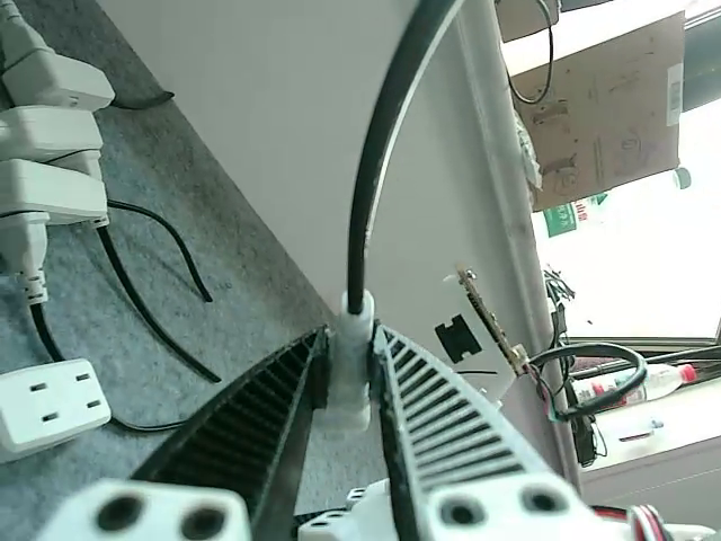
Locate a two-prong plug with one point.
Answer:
(350, 396)

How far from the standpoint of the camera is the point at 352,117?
0.466 meters

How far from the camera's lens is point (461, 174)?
20.72 inches

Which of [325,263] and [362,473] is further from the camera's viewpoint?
[325,263]

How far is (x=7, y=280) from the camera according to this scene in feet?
0.702

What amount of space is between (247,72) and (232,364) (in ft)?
0.784

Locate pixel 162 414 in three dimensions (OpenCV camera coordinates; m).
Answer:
(-0.107, 0.078, 0.276)

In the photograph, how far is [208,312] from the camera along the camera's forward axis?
36.2 cm

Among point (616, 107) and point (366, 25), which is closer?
point (366, 25)

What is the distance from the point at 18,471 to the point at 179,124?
1.030ft

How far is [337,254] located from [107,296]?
33.3 centimetres

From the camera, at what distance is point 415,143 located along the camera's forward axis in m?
0.493

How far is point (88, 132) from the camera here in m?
0.259

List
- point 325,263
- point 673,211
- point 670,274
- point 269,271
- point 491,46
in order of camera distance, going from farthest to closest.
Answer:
point 670,274 > point 673,211 > point 325,263 > point 269,271 > point 491,46

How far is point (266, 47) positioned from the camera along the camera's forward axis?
0.412 meters

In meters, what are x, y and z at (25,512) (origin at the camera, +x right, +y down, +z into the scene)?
(-0.122, 0.088, 0.184)

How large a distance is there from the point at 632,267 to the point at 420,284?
64.39 inches

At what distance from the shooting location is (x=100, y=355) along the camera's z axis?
250mm
